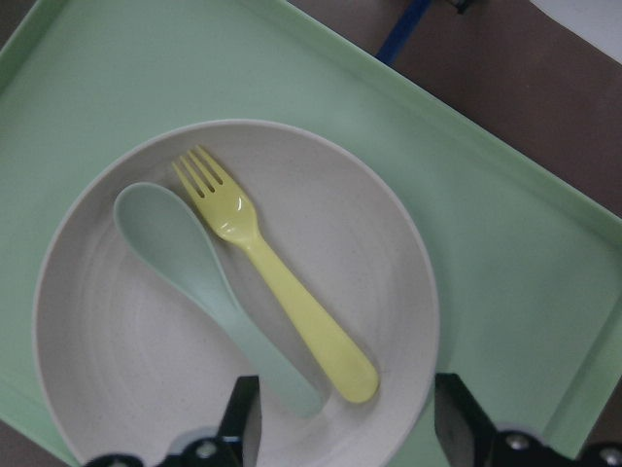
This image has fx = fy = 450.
Question: how much sideways and how much vertical for the gripper to target the fork near (219, 198)
Roughly is fine. Don't use digits.
Answer: left: sixty-three millimetres; up: sixty-eight millimetres

Question: What's the vertical misalignment between the gripper heading and the tray near (100, 77), seen in the wrist cam? Roughly is fine. Don't use digits.
Answer: up: one hundred thirty-six millimetres

Question: Left/right offset of the plate near (137, 367) with respect to the end effector? Roughly is fine. Don't use digits.
Answer: left: one hundred six millimetres

Question: How far apart sideways are the gripper tips and the tray near (100, 77), and in what direction? Roughly is fine. Don't use digits.
Answer: left: one hundred thirty-two millimetres

Question: How far forward until the jaws are level with the spoon near (158, 226)? Roughly is fine. Don't use digits.
Answer: eighty-five millimetres

